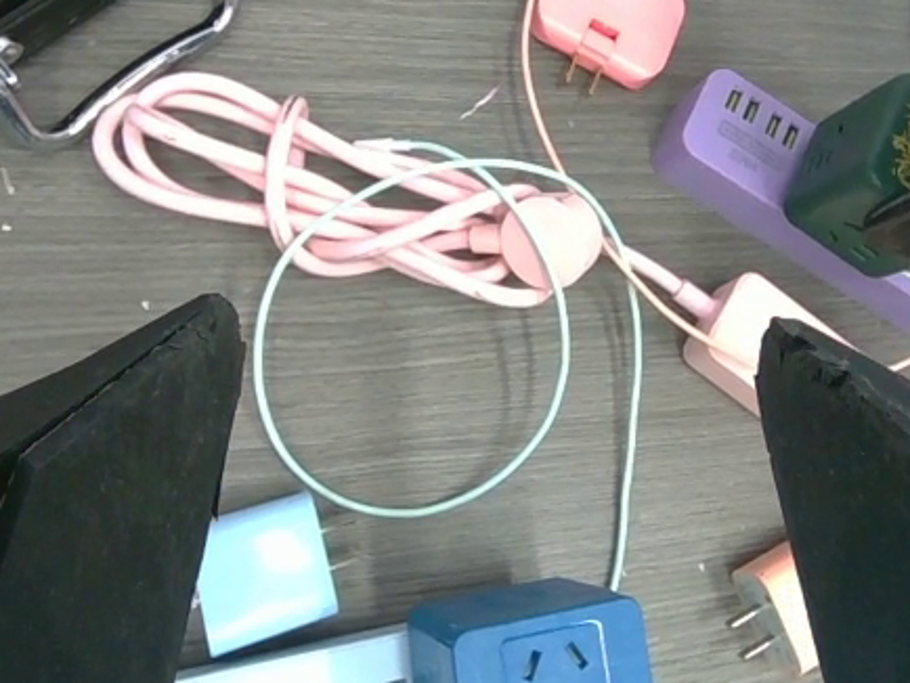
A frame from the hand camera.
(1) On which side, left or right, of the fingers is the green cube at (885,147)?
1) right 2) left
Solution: 1) right
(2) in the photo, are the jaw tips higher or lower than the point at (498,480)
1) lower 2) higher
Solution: 2) higher
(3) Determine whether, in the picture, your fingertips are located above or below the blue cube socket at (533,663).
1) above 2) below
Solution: 1) above
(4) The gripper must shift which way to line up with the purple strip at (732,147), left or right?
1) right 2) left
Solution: 1) right
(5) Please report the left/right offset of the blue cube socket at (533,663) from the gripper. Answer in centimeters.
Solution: right by 0.7 cm
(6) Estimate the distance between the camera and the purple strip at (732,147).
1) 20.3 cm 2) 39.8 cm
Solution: 2) 39.8 cm
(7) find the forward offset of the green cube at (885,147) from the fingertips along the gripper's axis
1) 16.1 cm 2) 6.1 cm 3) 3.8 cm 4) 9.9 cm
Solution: 1) 16.1 cm
